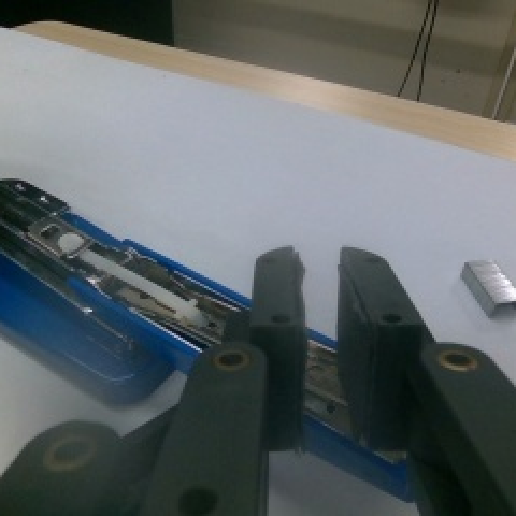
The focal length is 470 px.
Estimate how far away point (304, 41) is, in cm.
138.0
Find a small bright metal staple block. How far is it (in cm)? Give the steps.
Position in the image: (493, 287)
Opposite edges: (468, 260), (506, 307)
Size in pixels = √((506 - 468)² + (307 - 260)²) = 60 px
Actual size ≈ 2.4 cm
Depth = focal length · actual size / size in pixels = 470 · 2.4 / 60 = 18.8 cm
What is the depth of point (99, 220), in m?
0.22
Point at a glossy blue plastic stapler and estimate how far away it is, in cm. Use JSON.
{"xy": [52, 312], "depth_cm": 15.9}
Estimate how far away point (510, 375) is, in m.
0.16
